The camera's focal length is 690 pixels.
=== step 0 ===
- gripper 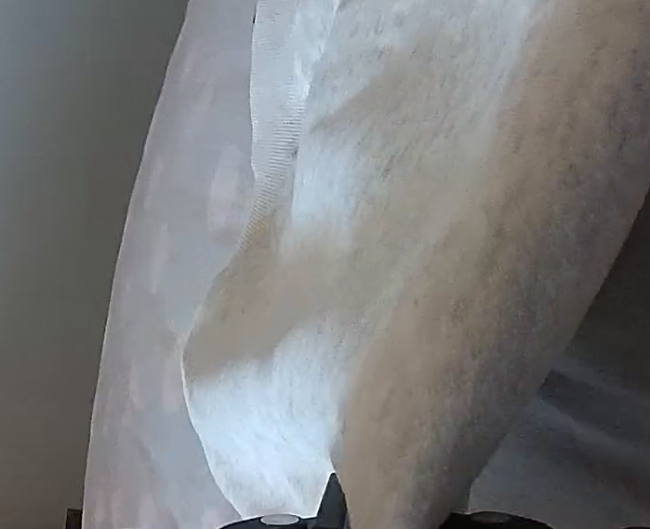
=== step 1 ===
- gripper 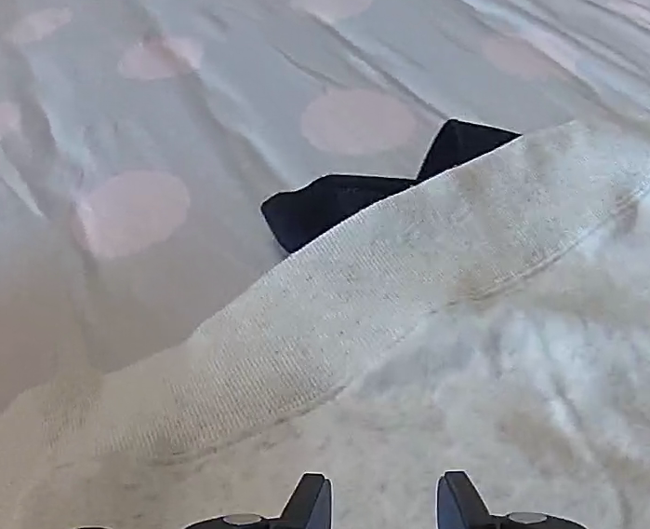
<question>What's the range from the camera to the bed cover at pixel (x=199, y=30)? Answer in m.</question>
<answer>Its depth is about 0.51 m.</answer>
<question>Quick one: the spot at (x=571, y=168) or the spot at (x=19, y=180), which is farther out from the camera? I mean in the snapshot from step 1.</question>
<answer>The more distant is the spot at (x=19, y=180).</answer>
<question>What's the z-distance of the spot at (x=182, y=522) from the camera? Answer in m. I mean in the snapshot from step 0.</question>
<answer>I'd say 0.45 m.</answer>
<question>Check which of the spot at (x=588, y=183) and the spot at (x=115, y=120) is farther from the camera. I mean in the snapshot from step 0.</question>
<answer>I'd go with the spot at (x=115, y=120).</answer>
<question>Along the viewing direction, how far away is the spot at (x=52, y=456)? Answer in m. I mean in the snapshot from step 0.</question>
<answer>Around 1.82 m.</answer>
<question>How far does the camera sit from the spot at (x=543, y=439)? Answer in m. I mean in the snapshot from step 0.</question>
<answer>Somewhere near 0.17 m.</answer>
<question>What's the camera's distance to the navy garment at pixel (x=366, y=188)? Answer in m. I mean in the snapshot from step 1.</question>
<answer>Estimated at 0.32 m.</answer>
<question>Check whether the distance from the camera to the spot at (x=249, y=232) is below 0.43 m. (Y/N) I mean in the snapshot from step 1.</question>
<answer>Y</answer>
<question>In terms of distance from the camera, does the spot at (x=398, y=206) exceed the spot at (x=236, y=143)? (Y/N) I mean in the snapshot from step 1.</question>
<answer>N</answer>
